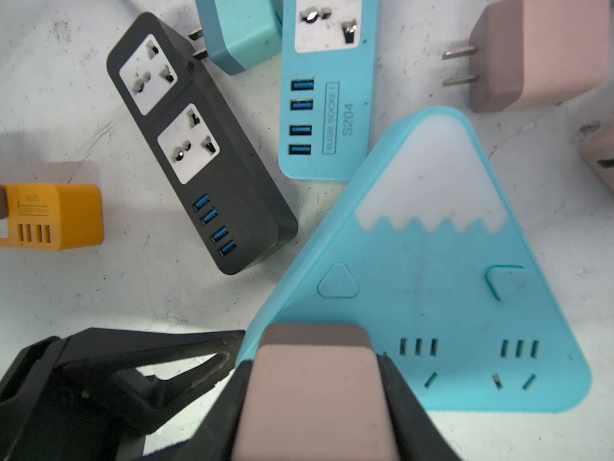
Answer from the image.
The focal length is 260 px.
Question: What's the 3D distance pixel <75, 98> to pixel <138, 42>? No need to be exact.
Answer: 11 cm

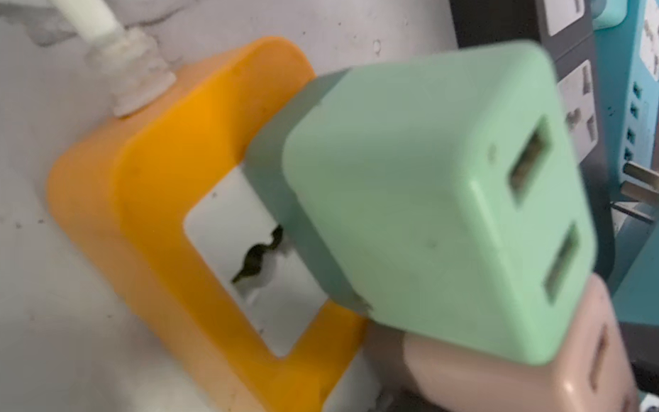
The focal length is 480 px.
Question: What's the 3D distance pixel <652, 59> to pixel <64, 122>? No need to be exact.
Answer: 27 cm

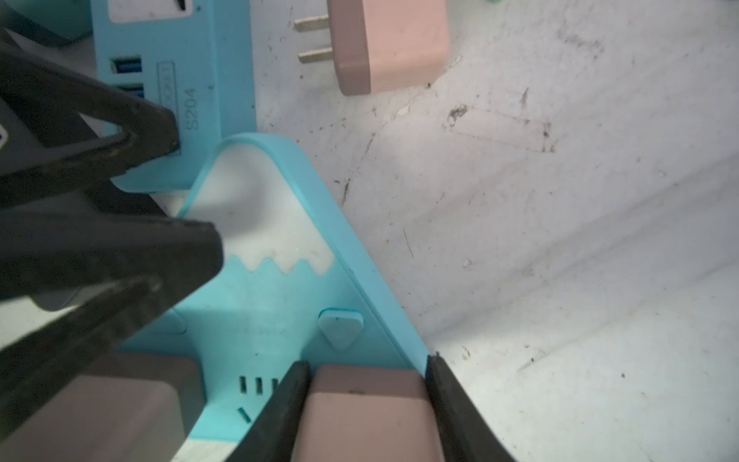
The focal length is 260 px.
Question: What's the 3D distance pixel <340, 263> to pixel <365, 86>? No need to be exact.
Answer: 7 cm

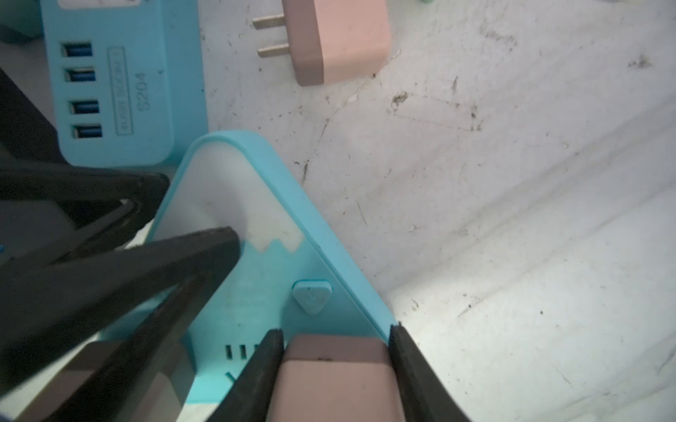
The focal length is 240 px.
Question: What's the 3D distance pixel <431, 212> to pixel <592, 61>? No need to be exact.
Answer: 12 cm

